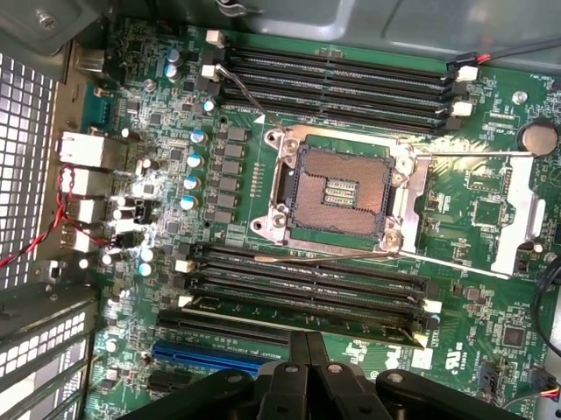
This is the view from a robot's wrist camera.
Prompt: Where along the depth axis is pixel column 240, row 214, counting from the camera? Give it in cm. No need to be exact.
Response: 22 centimeters

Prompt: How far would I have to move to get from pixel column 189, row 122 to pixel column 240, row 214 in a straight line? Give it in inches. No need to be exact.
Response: 3 inches

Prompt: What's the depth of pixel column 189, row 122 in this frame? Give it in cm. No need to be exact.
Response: 22 centimeters

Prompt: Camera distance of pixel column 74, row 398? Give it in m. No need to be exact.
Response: 0.22 meters

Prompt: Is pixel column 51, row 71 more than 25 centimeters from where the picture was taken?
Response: No

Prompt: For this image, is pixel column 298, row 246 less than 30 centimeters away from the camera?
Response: Yes

